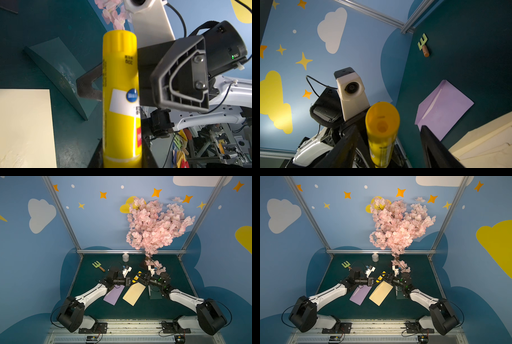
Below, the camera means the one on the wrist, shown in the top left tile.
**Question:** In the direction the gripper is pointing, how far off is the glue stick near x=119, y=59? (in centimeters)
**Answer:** 0.8

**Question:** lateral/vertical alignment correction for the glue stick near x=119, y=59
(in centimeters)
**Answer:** 0.2 to the left / 5.9 up

